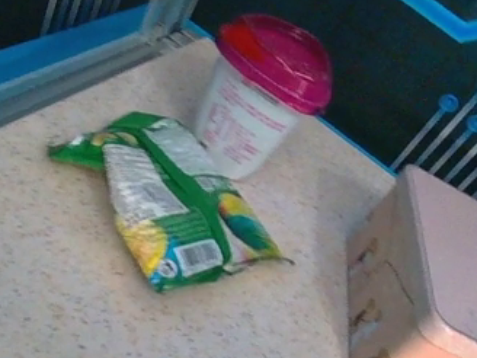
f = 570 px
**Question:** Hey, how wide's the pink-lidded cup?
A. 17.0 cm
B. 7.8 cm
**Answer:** B

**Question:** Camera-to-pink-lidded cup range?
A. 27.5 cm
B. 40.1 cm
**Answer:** B

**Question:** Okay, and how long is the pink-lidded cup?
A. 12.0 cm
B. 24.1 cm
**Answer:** A

